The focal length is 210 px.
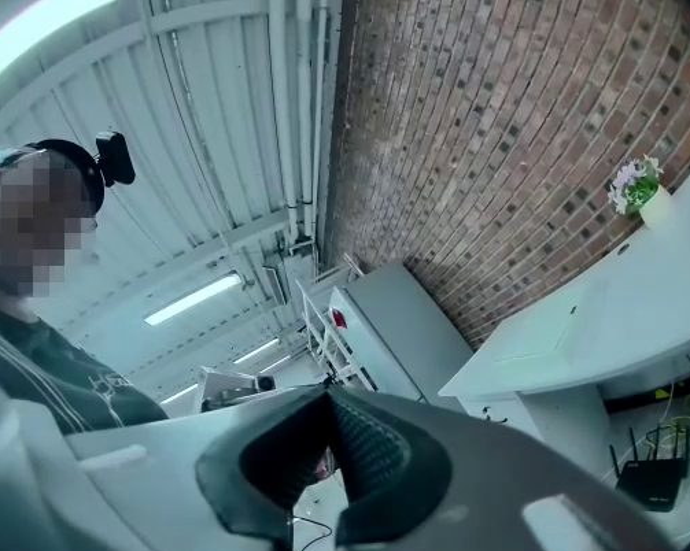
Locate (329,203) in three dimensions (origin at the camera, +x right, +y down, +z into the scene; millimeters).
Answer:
(-150, -752, 2109)

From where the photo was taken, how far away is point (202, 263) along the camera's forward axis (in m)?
1.879

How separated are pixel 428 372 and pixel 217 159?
2208 millimetres

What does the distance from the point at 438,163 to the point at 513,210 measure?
0.438 metres

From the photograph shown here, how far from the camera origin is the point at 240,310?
3309 mm

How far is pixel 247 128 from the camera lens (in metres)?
1.402

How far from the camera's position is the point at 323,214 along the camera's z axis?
234.9cm

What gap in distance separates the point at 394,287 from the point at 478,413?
88.2 centimetres

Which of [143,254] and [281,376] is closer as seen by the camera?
[143,254]

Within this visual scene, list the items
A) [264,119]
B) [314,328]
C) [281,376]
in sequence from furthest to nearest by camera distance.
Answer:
[281,376] → [314,328] → [264,119]

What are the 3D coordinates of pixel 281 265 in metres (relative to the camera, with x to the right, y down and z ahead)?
(-0.833, -0.140, 2.672)

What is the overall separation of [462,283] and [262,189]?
194.2cm

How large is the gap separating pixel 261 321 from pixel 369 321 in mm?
3280

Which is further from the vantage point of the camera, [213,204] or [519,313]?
[213,204]

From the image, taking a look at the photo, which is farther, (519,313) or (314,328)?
(314,328)

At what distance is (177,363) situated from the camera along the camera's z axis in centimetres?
302.1

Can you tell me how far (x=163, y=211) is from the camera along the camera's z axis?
4.611ft

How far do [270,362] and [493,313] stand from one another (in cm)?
474.9

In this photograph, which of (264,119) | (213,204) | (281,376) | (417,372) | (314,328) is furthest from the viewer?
(281,376)

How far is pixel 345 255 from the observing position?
7.050ft

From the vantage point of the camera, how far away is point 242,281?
7.442 feet

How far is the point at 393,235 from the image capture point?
1.548m

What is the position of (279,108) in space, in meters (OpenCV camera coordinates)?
(-0.410, -1.107, 1.130)
